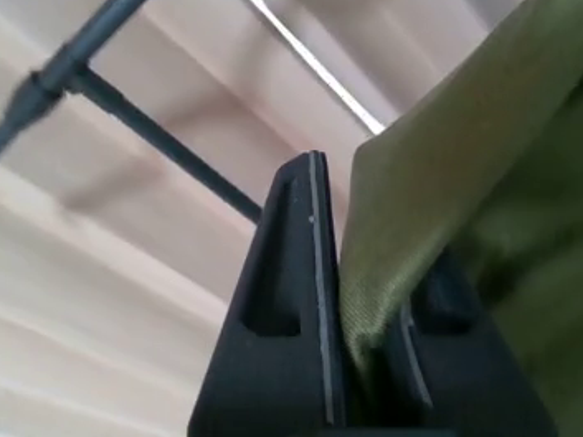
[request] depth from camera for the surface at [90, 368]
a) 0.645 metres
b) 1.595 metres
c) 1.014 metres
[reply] c
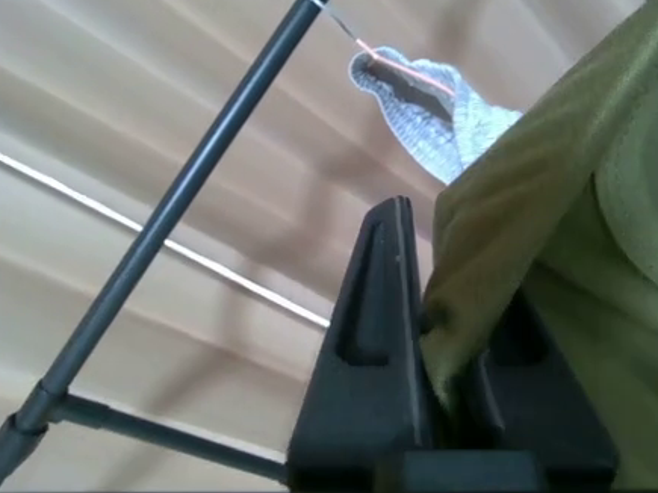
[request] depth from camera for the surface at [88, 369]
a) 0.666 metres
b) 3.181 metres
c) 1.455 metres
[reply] a
